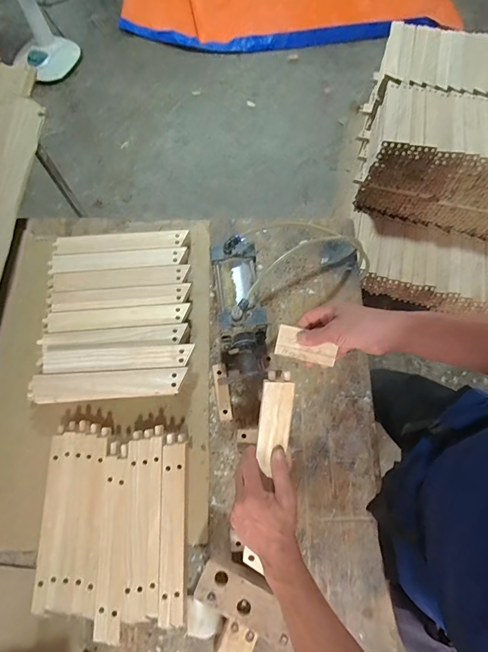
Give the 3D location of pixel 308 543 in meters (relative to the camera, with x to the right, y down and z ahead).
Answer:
(0.114, 0.383, 0.639)

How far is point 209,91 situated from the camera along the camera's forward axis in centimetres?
180.5

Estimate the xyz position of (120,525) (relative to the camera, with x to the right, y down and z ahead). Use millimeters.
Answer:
(-208, 333, 606)

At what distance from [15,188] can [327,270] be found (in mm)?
730

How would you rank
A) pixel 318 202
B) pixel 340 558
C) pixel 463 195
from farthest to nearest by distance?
pixel 318 202 > pixel 463 195 > pixel 340 558

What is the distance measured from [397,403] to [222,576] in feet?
1.60

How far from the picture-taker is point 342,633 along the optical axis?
1.341ft

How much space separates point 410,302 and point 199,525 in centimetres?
112.5

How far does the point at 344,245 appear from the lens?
82.8 cm

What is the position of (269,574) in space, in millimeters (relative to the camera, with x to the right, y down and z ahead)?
(33, 319, 464)

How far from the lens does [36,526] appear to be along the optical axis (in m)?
0.65

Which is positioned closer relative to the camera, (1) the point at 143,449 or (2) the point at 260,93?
(1) the point at 143,449

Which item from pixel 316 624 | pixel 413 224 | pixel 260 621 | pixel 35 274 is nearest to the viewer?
pixel 316 624

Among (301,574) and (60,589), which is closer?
(301,574)

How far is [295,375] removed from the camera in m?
0.74

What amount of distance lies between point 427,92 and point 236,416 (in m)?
1.27

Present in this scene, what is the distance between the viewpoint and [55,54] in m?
1.81

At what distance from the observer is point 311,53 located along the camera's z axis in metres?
1.84

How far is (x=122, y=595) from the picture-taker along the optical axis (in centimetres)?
57.1

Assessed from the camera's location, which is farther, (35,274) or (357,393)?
(35,274)

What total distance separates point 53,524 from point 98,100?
195.5 centimetres

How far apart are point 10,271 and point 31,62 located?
64.41 inches

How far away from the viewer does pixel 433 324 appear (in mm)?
433
